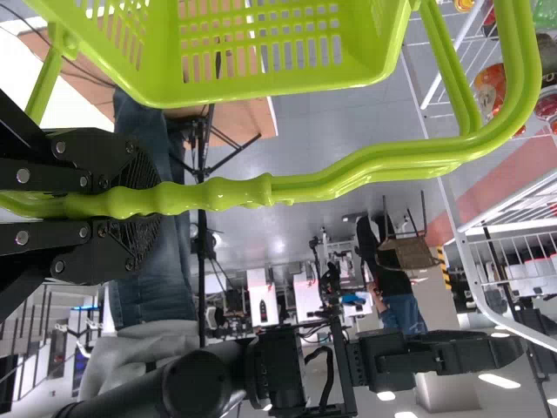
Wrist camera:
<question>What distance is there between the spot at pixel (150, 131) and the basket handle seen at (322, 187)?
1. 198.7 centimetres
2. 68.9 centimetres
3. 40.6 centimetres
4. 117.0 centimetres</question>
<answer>4.</answer>
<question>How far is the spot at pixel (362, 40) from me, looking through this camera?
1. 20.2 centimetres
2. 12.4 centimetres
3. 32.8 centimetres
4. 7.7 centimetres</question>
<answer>3.</answer>
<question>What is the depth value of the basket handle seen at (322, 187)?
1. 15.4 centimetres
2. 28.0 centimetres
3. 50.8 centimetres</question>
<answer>1.</answer>
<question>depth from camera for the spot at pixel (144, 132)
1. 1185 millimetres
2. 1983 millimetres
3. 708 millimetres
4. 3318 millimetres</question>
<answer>1.</answer>
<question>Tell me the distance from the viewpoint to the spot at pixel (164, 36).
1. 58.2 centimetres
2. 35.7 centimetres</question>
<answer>2.</answer>
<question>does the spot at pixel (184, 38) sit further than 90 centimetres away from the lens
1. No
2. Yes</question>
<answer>1.</answer>
